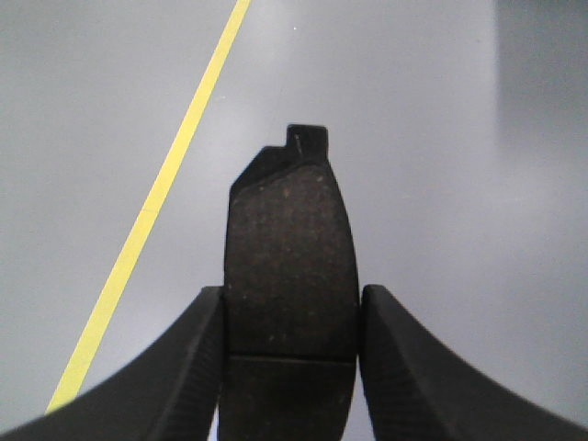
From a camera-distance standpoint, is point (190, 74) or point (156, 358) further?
point (190, 74)

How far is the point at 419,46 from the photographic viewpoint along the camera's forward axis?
1712mm

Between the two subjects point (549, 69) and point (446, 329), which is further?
point (549, 69)

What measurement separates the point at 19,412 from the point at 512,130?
1.481 meters

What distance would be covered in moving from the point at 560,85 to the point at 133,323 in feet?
5.067

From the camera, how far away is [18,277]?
4.070 ft

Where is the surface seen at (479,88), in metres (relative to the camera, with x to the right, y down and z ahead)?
(0.637, -0.397, 1.567)

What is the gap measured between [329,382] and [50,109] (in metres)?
1.778

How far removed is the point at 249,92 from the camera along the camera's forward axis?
1614 millimetres

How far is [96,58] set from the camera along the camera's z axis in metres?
1.758

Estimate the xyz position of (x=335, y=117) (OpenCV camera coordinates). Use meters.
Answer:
(0.141, -0.293, 1.525)

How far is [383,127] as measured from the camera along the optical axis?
1.488 m

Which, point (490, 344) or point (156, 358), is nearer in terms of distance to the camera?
point (156, 358)

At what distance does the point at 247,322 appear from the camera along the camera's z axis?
4.42 inches

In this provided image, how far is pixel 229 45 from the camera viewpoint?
177.3 cm

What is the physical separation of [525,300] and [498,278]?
0.085m

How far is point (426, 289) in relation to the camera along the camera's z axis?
116.2 cm

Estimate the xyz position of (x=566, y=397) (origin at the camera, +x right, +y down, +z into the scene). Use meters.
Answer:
(0.601, 0.428, 1.003)

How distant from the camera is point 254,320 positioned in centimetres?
11.2

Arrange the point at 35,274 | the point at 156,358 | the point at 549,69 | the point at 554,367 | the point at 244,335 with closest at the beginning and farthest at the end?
the point at 156,358, the point at 244,335, the point at 554,367, the point at 35,274, the point at 549,69

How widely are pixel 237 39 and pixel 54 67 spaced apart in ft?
2.303

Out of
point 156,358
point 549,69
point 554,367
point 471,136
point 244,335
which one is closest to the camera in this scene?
point 156,358

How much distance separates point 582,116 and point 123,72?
1.599 metres
